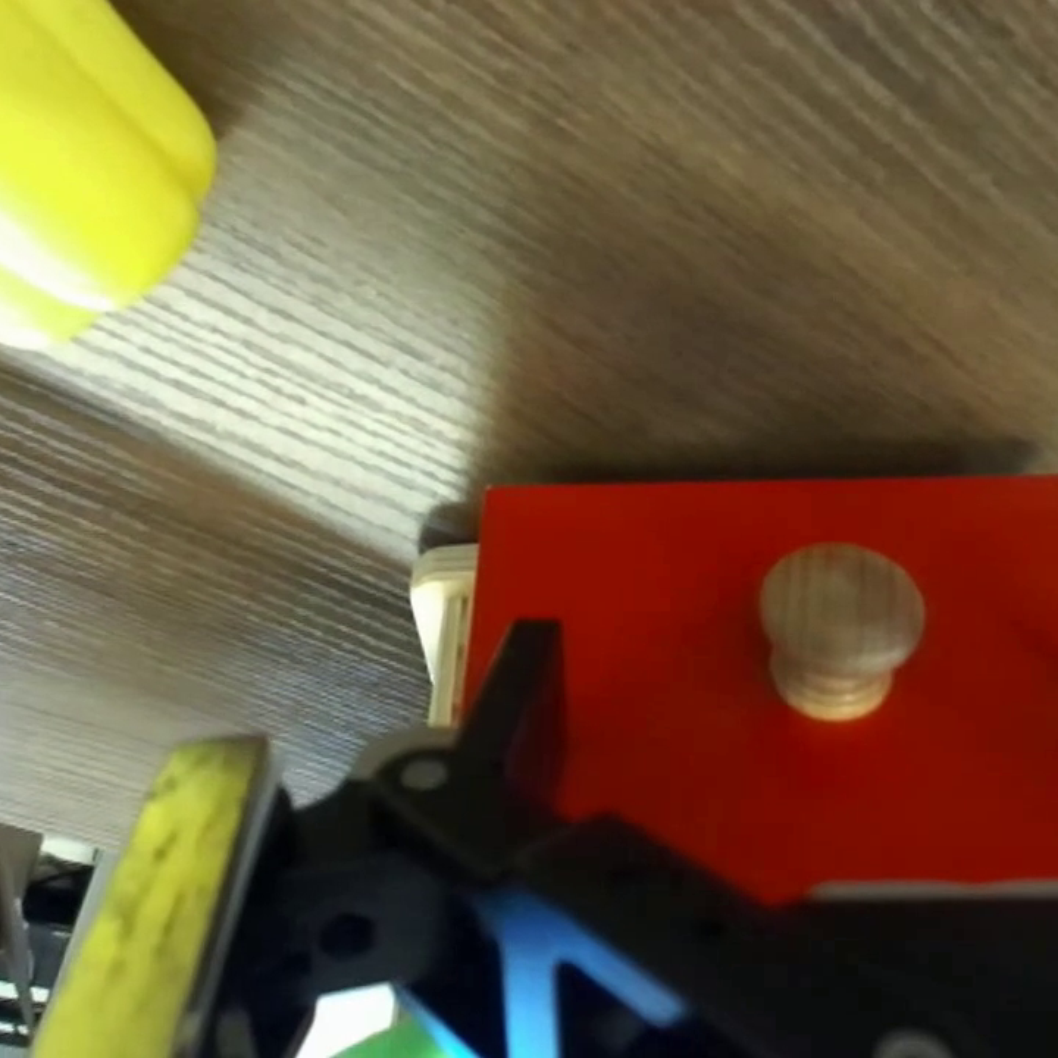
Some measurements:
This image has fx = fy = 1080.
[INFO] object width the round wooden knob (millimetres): 23
